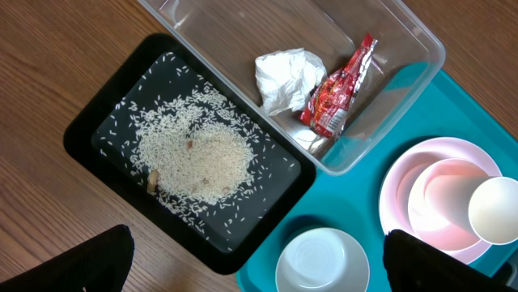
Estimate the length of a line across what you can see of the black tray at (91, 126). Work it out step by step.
Real span ≈ 27.8 cm
Opposite edges: (106, 83), (273, 227)
Apparent span = √((273 - 106)² + (227 - 83)²) = 221 px
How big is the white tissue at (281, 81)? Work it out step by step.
Real span ≈ 8.6 cm
Opposite edges: (257, 86), (326, 73)
Apparent span = √((326 - 257)² + (86 - 73)²) = 70 px
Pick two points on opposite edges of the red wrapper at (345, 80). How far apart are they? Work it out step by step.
Real span ≈ 13.4 cm
Opposite edges: (316, 132), (371, 36)
Apparent span = √((371 - 316)² + (132 - 36)²) = 111 px
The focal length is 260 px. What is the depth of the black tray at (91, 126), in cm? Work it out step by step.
Depth = focal length · real span / apparent span = 260 · 27.8 / 221 = 32.7 cm
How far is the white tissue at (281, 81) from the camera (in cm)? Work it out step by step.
Depth = focal length · real span / apparent span = 260 · 8.6 / 70 = 31.9 cm
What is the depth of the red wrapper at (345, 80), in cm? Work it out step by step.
Depth = focal length · real span / apparent span = 260 · 13.4 / 111 = 31.4 cm
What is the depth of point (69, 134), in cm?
31.6
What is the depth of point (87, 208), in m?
0.355
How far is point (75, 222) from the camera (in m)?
0.355
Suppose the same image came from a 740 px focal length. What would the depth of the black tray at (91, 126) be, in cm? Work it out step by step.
Depth = focal length · real span / apparent span = 740 · 27.8 / 221 = 93.1 cm
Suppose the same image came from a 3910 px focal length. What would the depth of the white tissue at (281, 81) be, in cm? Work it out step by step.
Depth = focal length · real span / apparent span = 3910 · 8.6 / 70 = 480.4 cm
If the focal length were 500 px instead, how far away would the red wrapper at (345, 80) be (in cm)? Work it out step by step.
Depth = focal length · real span / apparent span = 500 · 13.4 / 111 = 60.4 cm
